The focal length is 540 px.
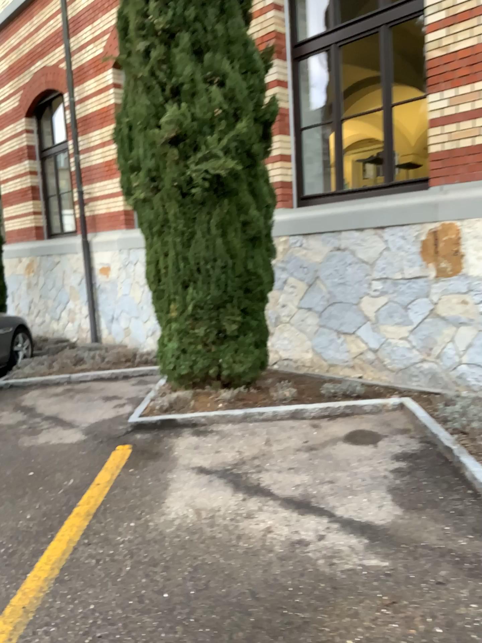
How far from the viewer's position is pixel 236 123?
4.52 m

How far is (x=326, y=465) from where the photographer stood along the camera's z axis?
3492 mm

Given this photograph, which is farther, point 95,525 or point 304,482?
point 304,482

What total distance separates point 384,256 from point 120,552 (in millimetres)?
3457

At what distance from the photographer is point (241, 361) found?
482 cm

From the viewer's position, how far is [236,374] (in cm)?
486

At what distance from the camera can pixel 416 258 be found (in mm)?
4754

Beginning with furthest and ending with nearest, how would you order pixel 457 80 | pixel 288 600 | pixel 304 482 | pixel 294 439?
pixel 457 80
pixel 294 439
pixel 304 482
pixel 288 600

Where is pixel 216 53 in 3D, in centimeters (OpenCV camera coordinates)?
(-20, -213, 438)

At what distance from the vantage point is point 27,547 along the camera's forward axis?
280cm

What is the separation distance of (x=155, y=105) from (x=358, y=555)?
12.2 feet

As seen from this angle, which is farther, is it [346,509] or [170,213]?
[170,213]

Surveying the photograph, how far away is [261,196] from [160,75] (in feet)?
4.24

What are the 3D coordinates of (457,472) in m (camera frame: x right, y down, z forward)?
(1.29, 0.94, 3.20)

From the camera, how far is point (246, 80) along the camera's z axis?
459 cm

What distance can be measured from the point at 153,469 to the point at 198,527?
3.00ft

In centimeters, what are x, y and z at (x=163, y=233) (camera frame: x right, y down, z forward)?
(-67, -71, 470)

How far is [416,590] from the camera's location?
217 centimetres

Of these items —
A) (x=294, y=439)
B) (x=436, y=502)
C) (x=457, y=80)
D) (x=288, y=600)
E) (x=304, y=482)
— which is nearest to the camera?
(x=288, y=600)

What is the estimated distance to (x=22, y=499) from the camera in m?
3.38

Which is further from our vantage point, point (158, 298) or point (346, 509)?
point (158, 298)

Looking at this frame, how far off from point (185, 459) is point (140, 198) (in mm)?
2307

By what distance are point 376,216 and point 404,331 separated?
3.59 feet
